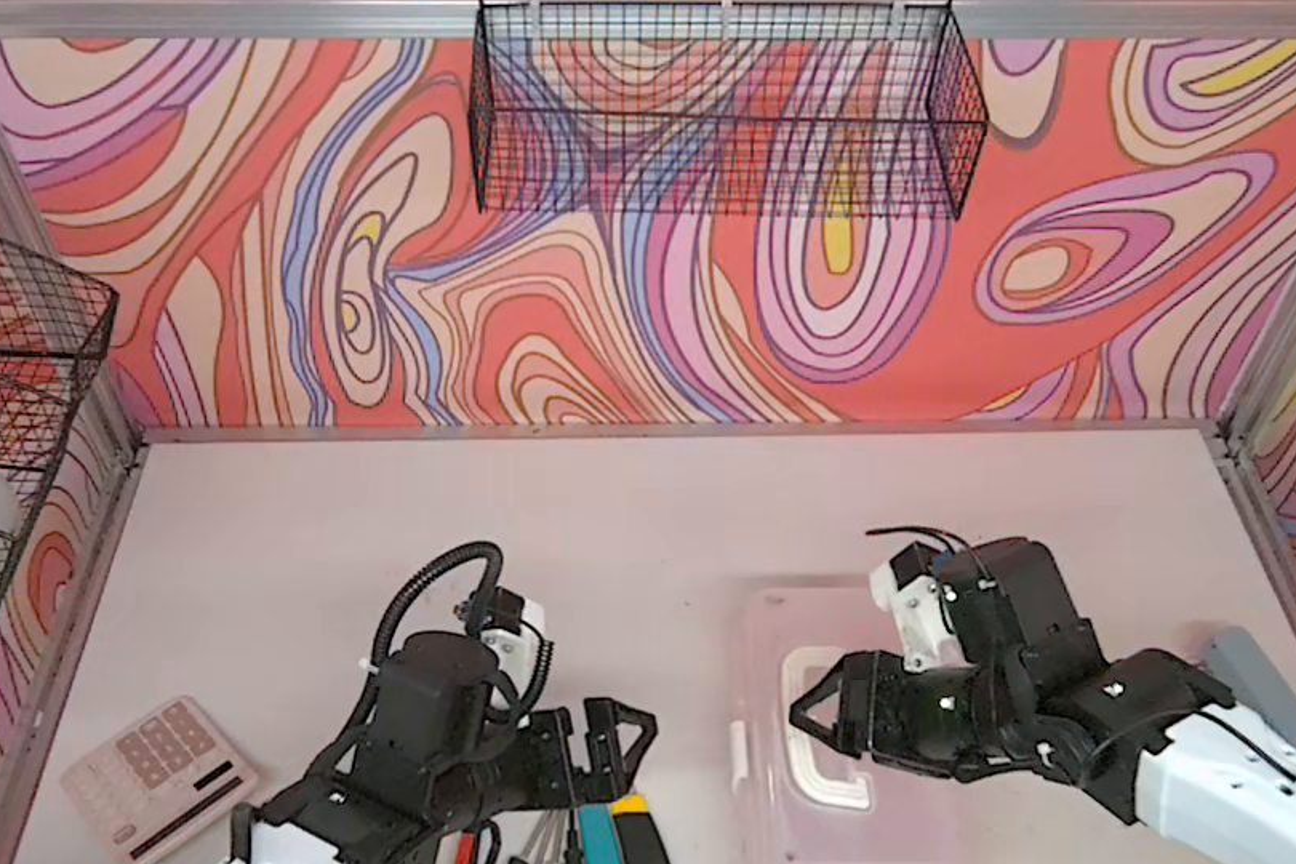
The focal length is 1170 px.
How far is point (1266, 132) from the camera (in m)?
1.037
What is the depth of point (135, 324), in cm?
117.1
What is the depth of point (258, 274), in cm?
113.4
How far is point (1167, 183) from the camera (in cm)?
107.5
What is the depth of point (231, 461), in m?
1.266
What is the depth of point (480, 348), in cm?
120.4
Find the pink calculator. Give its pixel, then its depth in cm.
(162, 778), 95.1 cm
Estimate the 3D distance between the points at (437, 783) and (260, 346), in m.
0.687
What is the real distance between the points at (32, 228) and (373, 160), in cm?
31.3
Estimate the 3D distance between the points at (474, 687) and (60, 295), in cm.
47.9
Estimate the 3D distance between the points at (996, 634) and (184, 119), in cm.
80.6
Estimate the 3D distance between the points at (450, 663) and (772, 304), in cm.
63.8
